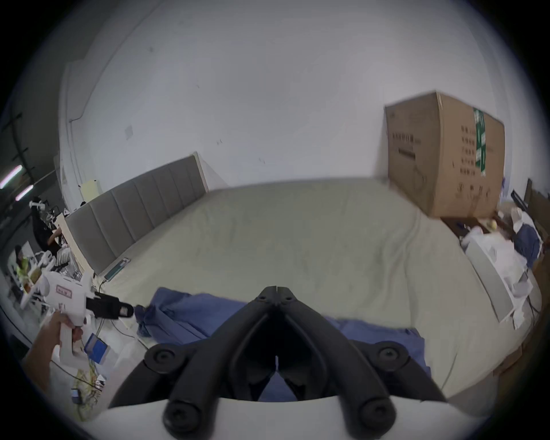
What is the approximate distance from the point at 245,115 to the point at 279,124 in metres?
0.273

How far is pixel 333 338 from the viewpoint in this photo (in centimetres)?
5.3

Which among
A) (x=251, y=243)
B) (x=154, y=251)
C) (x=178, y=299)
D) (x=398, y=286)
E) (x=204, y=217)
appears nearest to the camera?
(x=398, y=286)

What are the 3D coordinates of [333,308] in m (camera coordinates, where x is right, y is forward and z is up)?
(0.122, 0.292, -0.182)

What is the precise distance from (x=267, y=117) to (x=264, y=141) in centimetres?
18.1

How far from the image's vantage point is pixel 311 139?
1.010m

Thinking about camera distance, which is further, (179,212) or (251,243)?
(179,212)

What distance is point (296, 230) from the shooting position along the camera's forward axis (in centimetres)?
57.7

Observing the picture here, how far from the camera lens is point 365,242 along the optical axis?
445mm

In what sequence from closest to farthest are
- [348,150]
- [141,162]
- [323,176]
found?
[348,150] → [323,176] → [141,162]

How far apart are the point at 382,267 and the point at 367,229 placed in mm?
182

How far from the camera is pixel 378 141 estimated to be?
874 mm

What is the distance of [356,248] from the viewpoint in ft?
1.417

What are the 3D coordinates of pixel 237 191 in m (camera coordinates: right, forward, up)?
(-0.273, 1.168, 0.212)

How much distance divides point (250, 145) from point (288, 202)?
632 millimetres

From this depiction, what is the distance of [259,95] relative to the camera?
3.045ft

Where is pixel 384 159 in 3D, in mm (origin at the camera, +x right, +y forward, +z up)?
(765, 919, 426)

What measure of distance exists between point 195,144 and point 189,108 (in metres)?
0.351

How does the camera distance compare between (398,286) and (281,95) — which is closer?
(398,286)

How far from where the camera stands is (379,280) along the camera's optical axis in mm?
317

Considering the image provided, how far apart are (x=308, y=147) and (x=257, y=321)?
1146mm

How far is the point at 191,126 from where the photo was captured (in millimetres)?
1163
